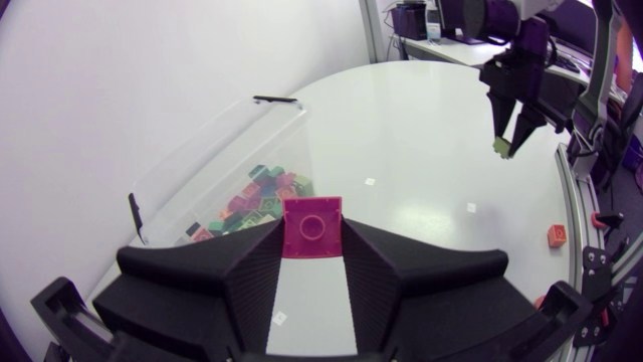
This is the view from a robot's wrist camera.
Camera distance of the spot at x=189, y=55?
51 centimeters.
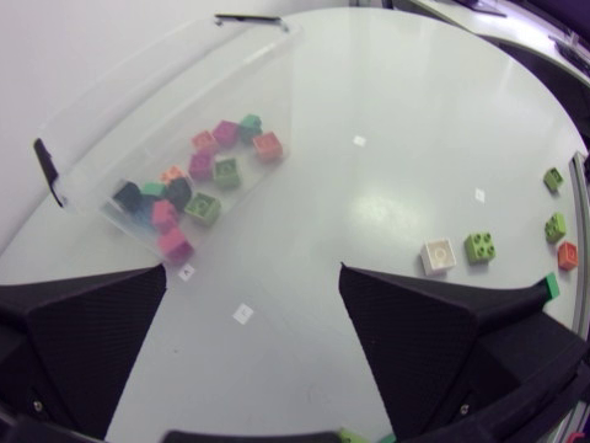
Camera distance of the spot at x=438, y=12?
76 centimeters.
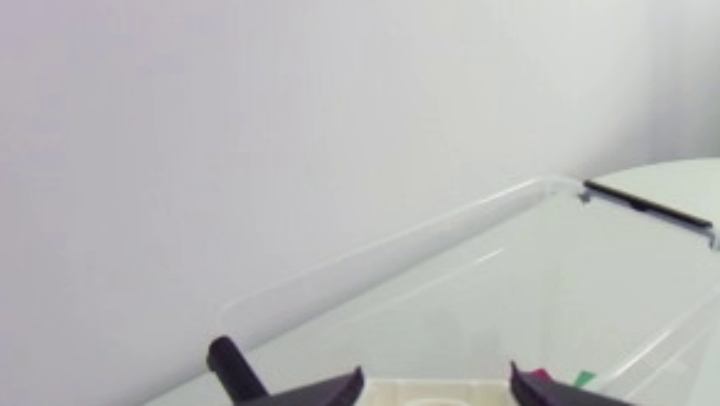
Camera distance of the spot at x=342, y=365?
35 centimeters.
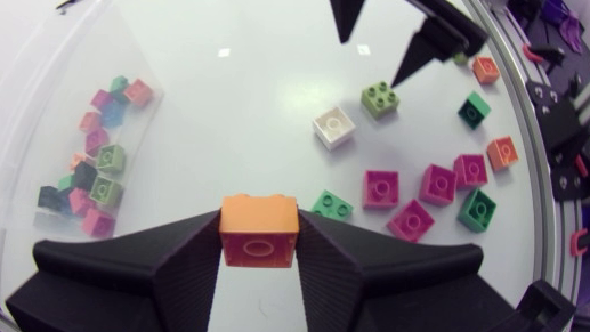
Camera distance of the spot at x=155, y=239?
6 centimeters.
